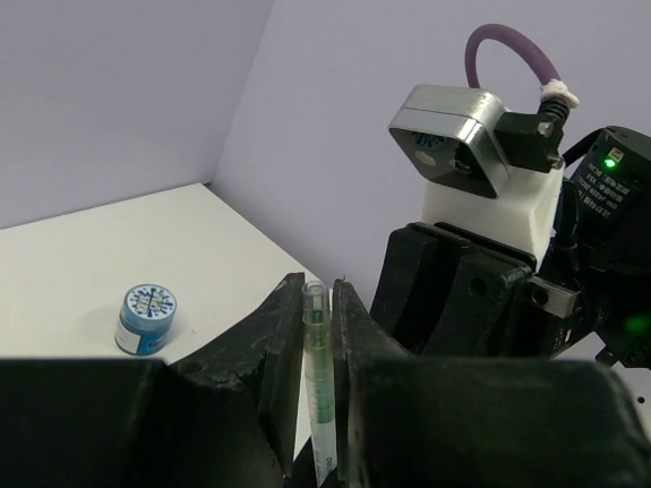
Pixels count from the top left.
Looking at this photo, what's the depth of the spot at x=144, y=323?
Estimated at 54.1 centimetres.

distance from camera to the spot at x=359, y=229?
Estimated at 84.1 centimetres.

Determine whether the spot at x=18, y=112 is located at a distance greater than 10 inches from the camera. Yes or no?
yes

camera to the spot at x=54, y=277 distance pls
About 61.4 centimetres from the camera.

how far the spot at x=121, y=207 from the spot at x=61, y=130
Close to 19.0 centimetres.

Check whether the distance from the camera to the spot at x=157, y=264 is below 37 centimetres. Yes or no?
no

